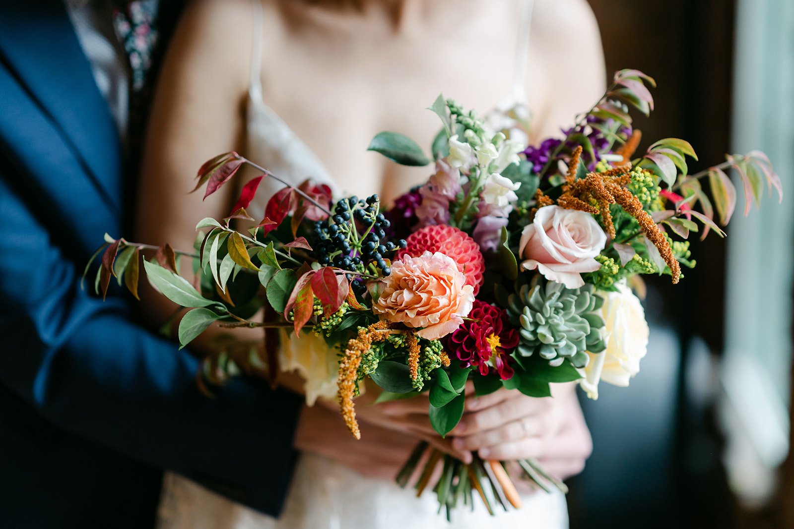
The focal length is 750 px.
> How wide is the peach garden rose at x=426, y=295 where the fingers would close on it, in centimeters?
I'd estimate 6.0 cm.
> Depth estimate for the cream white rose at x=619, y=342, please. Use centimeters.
58.6 cm from the camera.
